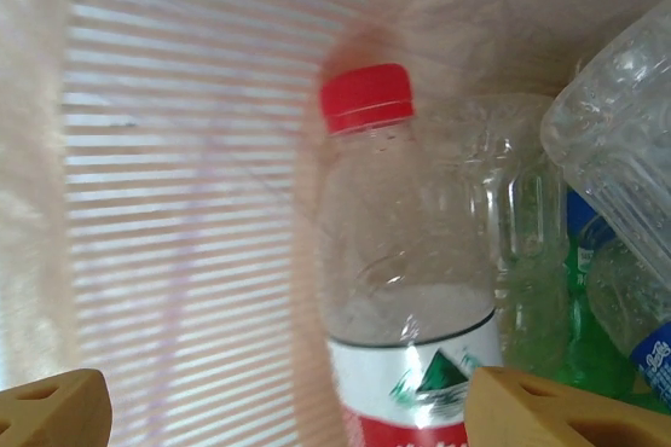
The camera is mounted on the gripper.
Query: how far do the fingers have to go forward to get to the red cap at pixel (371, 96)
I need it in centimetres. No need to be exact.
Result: 9 cm
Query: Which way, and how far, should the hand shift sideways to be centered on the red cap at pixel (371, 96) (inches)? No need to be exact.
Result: right: 1 in
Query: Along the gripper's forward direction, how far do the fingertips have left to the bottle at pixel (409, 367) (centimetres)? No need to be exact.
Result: 4 cm
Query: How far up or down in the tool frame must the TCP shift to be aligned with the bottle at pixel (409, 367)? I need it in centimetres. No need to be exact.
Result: down: 3 cm
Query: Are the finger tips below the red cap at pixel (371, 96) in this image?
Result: yes
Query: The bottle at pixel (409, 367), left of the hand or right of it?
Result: right
